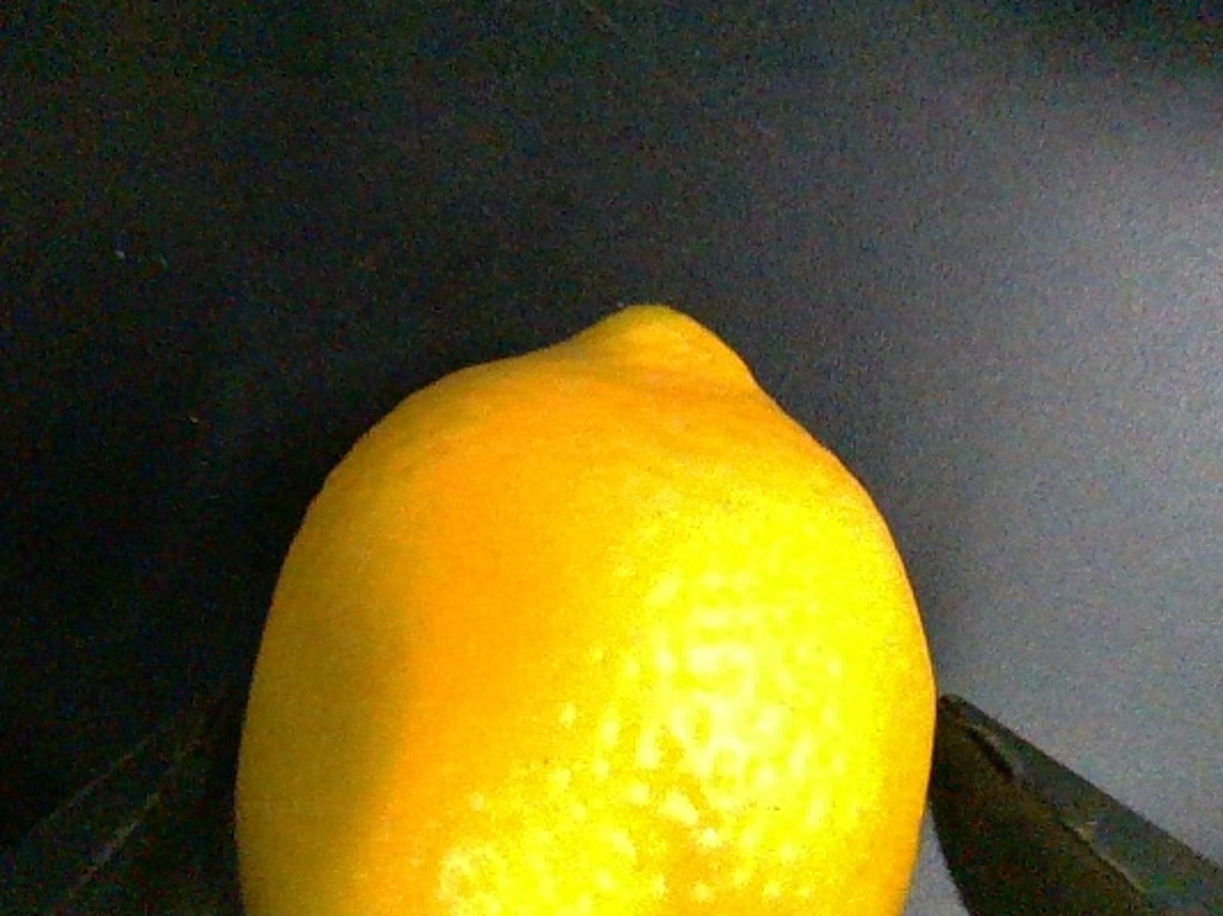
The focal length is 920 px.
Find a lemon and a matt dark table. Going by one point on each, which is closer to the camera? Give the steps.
Lemon: at (597, 643), depth ≈ 6.4 cm
Matt dark table: at (120, 304), depth ≈ 12.3 cm
Depths: 6.4 < 12.3
Answer: lemon
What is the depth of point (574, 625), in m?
0.064
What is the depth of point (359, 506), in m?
0.073
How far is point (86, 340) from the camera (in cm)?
12.4
